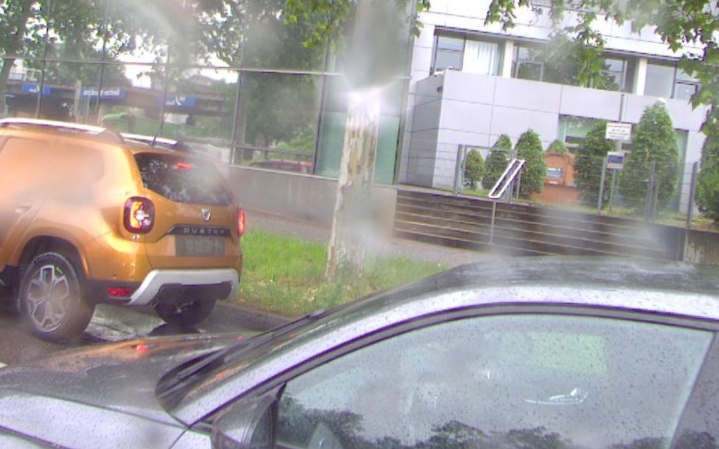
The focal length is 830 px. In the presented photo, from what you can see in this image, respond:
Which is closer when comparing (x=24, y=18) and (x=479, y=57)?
(x=24, y=18)

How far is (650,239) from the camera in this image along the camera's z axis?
17743 mm

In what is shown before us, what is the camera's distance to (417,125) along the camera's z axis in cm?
4265

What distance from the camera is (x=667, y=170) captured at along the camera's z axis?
2041cm

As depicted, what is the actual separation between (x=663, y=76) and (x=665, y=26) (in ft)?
138

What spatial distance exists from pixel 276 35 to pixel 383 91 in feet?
67.5

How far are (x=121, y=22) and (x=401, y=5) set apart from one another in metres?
20.3

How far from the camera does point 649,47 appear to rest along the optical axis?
45.1 meters

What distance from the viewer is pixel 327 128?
20.4 metres

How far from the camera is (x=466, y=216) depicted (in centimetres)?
1947

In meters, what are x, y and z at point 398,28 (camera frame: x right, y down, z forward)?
(0.63, -3.07, 13.44)

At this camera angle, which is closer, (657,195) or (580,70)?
(580,70)

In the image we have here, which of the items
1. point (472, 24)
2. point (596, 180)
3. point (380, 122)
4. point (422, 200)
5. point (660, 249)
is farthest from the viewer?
point (472, 24)

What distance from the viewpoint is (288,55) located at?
93.2ft

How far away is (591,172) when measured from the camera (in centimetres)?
2358

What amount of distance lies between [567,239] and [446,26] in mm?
27398

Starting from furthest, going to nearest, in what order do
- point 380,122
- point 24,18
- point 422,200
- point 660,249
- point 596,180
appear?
point 24,18, point 596,180, point 422,200, point 660,249, point 380,122

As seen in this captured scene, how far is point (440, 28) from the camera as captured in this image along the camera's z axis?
4359 cm

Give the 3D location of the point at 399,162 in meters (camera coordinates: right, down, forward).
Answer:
(0.91, -1.41, 19.32)

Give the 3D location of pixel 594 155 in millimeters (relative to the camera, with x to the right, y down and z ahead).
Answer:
(6519, -1887, 23619)

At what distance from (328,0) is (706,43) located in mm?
5290

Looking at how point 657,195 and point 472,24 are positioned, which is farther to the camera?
point 472,24

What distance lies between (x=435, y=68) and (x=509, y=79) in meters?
3.95
